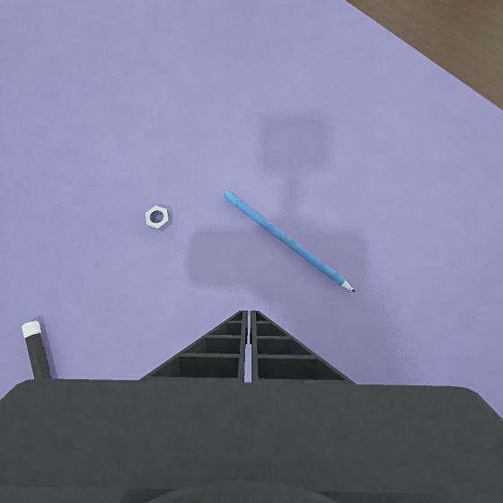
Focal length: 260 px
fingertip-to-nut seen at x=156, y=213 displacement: 8.6 cm to the left, then 3.1 cm up, then 12.2 cm forward
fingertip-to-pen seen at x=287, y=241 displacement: 3.3 cm to the right, then 1.1 cm up, then 10.3 cm forward
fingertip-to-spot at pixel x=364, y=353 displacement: 9.2 cm to the right, then 6.9 cm down, then 5.6 cm forward
